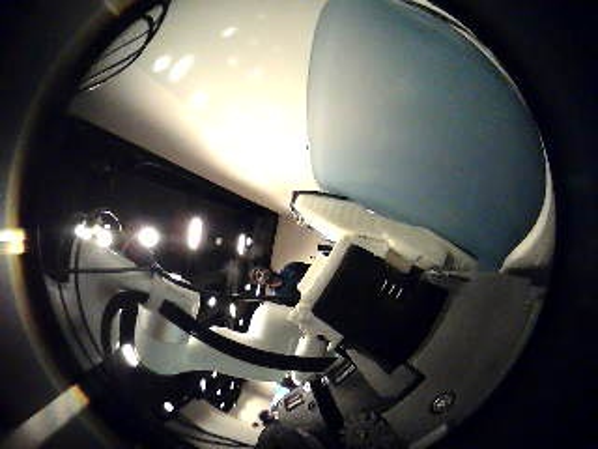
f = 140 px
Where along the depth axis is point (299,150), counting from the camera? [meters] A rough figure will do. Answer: 1.4
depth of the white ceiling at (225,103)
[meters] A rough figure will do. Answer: 0.8
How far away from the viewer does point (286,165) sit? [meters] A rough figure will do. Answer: 1.7
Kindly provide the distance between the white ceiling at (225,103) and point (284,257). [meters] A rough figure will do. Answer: 5.1
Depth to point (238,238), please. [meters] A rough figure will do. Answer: 3.9
